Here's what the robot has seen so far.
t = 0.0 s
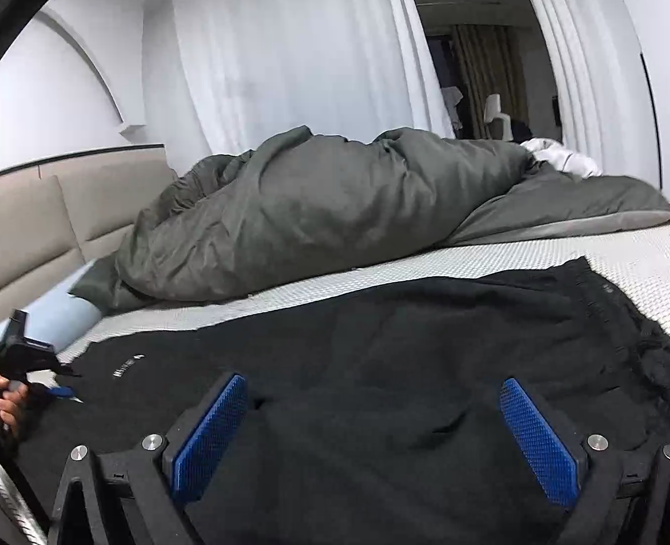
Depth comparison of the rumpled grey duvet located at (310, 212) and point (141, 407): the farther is the rumpled grey duvet located at (310, 212).
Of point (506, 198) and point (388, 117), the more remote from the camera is point (388, 117).
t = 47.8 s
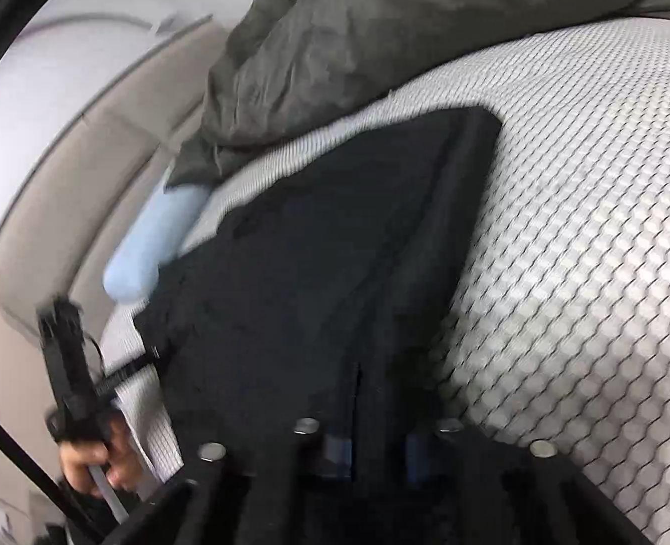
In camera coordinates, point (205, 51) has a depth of 132.7 centimetres.
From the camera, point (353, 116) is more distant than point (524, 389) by 32.8 centimetres.
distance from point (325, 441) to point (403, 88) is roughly 43.3 centimetres
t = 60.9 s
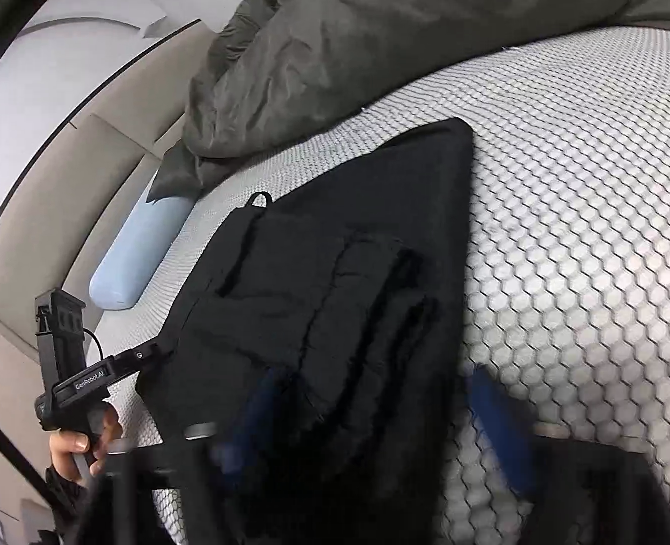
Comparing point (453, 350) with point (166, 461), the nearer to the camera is point (166, 461).
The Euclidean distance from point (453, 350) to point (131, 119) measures 164.8 centimetres.
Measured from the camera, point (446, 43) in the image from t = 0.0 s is 309.9 centimetres away.
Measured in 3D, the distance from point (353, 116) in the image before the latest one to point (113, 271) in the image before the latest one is 84.5 centimetres.
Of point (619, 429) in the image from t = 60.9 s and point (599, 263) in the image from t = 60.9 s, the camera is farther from point (599, 263) in the image from t = 60.9 s.
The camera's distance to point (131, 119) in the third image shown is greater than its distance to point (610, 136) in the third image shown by 100.0 centimetres.
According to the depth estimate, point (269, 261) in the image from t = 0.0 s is 60.5 centimetres from the camera.
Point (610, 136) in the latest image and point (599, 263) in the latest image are 10.4 centimetres apart.
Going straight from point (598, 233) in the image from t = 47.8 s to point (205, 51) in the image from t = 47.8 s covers 196.3 centimetres.
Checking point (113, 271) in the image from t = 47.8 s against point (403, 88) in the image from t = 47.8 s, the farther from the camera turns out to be point (113, 271) in the image from t = 47.8 s.
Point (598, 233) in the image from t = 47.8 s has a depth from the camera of 10.6 centimetres.
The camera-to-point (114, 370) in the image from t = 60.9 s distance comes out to 28.1 centimetres.
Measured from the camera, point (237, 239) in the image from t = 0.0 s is 61.1 centimetres away.
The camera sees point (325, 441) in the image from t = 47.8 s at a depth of 7.5 centimetres.
